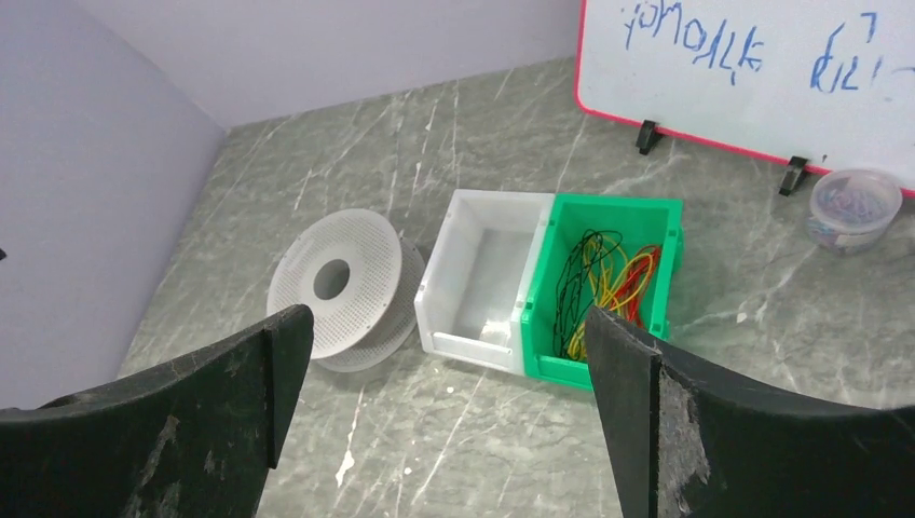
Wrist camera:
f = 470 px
(1) jaws left of the green plastic bin located at x=643, y=220? True or false?
Solution: true
(2) Getting the translucent white plastic bin located at x=472, y=296 to the green plastic bin located at x=643, y=220 means moving it which way on screen, right or left?
Solution: right
